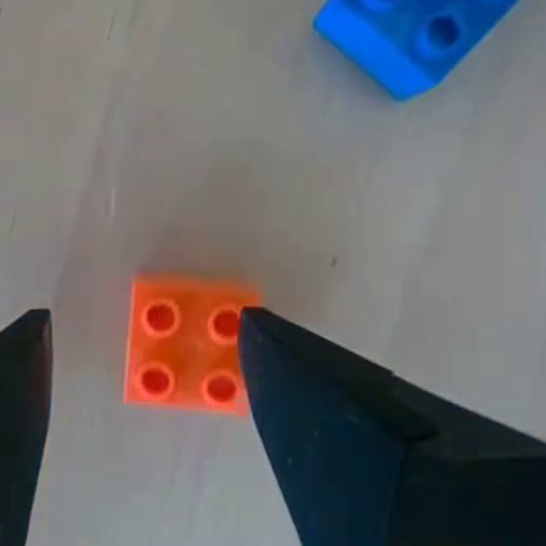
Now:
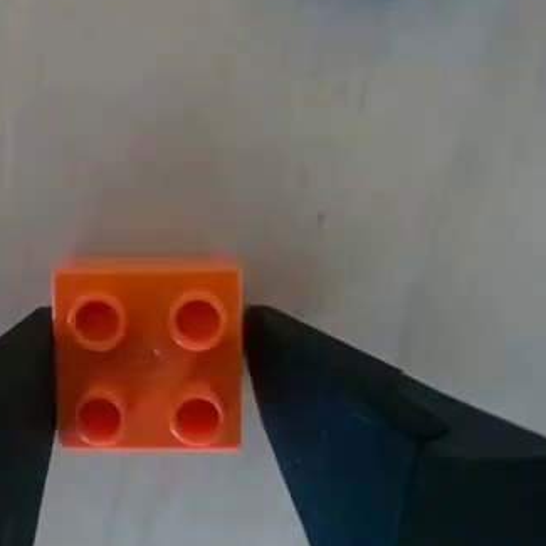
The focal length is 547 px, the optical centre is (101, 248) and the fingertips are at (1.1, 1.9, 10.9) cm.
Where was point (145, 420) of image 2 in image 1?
[186, 386]
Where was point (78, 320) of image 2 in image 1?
[147, 315]
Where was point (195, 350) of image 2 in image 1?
[224, 344]
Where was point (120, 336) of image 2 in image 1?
[175, 329]
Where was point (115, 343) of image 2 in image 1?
[171, 333]
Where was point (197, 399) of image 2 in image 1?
[222, 376]
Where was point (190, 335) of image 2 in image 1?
[221, 334]
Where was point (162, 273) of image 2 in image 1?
[209, 290]
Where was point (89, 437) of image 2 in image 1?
[147, 394]
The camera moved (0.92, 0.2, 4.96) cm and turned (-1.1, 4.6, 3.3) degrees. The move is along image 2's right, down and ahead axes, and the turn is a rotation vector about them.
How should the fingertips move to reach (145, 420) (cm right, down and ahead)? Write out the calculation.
In image 1: (186, 386)
Lens distortion: small
With the camera's turn undone = (186, 386) rotated by (1.1, -4.6, -3.3) degrees = (149, 370)
Disparity in y = 370 - 420 = -50 px
Pixels from centre = 370 - 248 = 122 px
Depth = (focal length * move down - pixels from centre * move ahead) / disparity = (547 * 0.2 - 122 * 4.96) / (-50) = (109.4 - 605.12) / (-50) = -495.72 / (-50) = 9.9 cm
Right of the camera = (x - centre x) * depth / focal length = (145 - 101) * 9.9 / 547 = 0.8 cm
Down from the camera = (y - centre y) * depth / focal length = (420 - 248) * 9.9 / 547 = 3.1 cm
From the fingertips = (right, down, depth) - fingertips = (0.8, 3.1, 9.9) - (1.1, 1.9, 10.9) = (-0.3, 1.2, -1.0) cm
If I closed now, would that point be between the fingertips? yes
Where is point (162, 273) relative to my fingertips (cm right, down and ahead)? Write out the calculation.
In image 1: (209, 290)
Lens distortion: small, but the shift is too small to rely on once the turn is undone
Estimated depth: about 9.2 cm
Right of the camera = (x - centre x) * depth / focal length = (162 - 101) * 9.2 / 547 = 1.0 cm
Down from the camera = (y - centre y) * depth / focal length = (273 - 248) * 9.2 / 547 = 0.4 cm
From the fingertips = (right, down, depth) - fingertips = (1.0, 0.4, 9.2) - (1.1, 1.9, 10.9) = (-0.1, -1.5, -1.7) cm
If I closed now, would that point be between the fingertips? no
